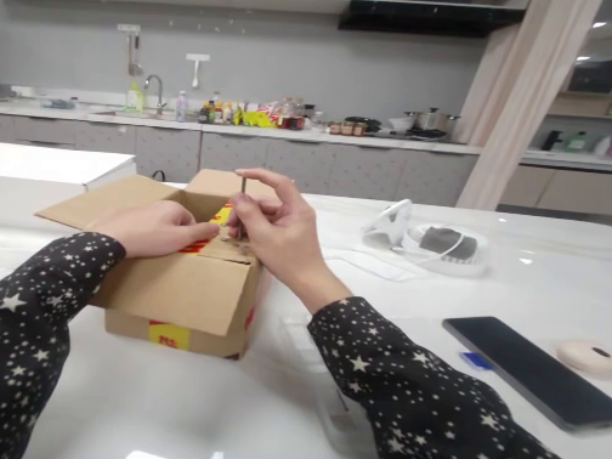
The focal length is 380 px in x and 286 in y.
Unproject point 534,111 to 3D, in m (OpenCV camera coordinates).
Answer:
(1.164, -0.836, 2.184)

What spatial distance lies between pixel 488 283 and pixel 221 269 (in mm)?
538

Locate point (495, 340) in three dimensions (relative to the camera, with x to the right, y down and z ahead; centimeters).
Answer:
(21.3, 17.0, 52.7)

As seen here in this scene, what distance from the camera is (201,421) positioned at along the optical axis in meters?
0.33

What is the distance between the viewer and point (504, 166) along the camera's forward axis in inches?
92.64

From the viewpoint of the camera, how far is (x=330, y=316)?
1.079 ft

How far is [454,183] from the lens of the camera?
2588 millimetres

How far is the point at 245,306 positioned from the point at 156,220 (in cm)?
13.5

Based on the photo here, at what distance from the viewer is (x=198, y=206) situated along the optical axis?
1.763 feet

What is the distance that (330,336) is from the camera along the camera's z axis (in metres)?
0.33

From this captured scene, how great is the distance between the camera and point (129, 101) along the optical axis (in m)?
2.49

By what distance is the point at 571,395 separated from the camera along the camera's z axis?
18.06 inches

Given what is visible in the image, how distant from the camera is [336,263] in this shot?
2.179 feet

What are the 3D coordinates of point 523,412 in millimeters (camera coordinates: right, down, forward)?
(193, 223, 433)
